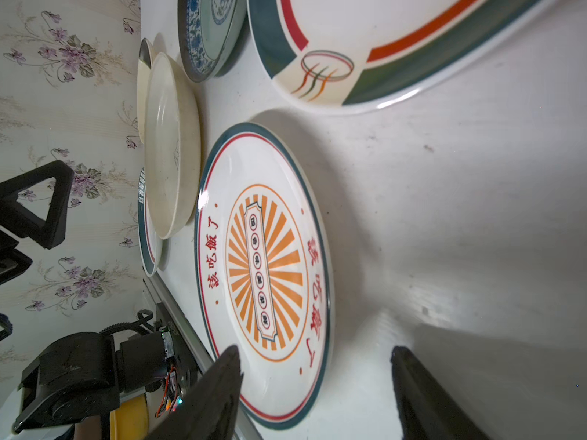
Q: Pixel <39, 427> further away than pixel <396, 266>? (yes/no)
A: Yes
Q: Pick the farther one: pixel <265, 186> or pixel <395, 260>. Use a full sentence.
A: Comparing pixel <265, 186> with pixel <395, 260>, the object at greater depth is pixel <265, 186>.
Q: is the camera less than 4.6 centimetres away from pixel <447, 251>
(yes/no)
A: No
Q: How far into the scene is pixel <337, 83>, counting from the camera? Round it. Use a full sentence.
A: Looking through the camera, pixel <337, 83> is about 10 centimetres away.
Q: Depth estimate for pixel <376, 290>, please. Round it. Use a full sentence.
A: Pixel <376, 290> sits 10 centimetres from the camera.
